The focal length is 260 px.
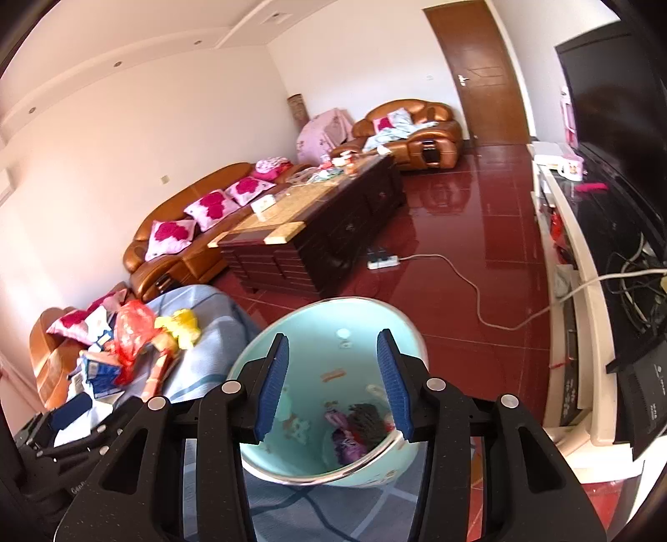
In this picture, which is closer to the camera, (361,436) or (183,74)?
(361,436)

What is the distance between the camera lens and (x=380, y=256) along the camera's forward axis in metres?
1.39

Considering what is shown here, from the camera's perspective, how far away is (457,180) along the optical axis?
2.04m

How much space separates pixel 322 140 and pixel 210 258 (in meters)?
2.29

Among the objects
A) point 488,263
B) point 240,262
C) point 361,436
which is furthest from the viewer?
point 240,262

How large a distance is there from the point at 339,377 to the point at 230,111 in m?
3.87

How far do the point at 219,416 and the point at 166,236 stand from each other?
2.50 meters

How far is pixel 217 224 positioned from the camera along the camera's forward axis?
230.1 centimetres

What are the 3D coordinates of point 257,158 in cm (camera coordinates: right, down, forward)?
(-104.6, -165.7, 333.9)

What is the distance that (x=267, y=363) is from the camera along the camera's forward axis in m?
0.10

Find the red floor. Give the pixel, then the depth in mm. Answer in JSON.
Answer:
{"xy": [459, 234], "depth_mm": 1377}

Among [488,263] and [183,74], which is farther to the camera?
[183,74]

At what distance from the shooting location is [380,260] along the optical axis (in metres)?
1.39

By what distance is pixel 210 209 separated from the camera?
2323mm

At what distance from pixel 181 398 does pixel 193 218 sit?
2.53 m

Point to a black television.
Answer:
[605,92]

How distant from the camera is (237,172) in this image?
9.173ft

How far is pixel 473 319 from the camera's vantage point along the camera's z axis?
0.88 m

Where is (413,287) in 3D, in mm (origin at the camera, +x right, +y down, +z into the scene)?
(396, 63, 1174)
